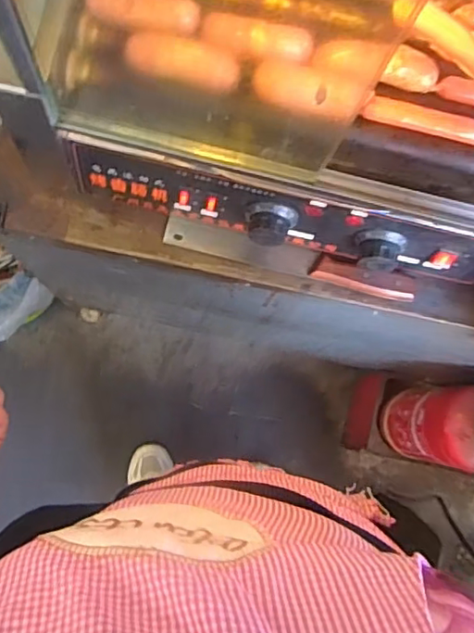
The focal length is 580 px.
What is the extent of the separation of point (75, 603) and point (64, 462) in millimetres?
1097

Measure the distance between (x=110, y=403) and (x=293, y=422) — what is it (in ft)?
1.44

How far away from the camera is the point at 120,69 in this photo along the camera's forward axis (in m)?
0.51

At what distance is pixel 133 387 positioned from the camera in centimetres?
134.2

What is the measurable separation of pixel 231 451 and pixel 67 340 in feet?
1.54

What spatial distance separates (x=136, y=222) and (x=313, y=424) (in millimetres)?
867

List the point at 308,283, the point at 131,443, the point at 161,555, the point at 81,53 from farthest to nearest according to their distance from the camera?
the point at 131,443
the point at 308,283
the point at 81,53
the point at 161,555

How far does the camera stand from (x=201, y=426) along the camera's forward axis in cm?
135.9

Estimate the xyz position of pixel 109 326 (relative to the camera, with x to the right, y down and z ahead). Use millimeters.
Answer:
(-304, 26, 1361)

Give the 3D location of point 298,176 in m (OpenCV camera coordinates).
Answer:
(0.055, -0.127, 0.548)

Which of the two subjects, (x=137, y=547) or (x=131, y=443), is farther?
(x=131, y=443)

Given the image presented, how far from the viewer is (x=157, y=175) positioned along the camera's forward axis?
60.8cm

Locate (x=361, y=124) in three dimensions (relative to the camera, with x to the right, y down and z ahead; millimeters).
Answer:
(108, -168, 534)

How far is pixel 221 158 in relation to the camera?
21.68 inches

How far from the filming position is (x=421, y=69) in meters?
0.53

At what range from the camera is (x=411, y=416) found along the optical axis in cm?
106.6

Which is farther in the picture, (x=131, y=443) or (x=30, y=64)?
(x=131, y=443)

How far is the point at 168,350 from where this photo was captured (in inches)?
53.74

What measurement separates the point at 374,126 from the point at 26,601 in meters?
0.46

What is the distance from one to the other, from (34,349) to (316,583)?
1156 millimetres

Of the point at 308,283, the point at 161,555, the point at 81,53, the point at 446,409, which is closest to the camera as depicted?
the point at 161,555

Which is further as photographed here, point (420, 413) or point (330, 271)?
point (420, 413)

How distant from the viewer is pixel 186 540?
30.4 cm
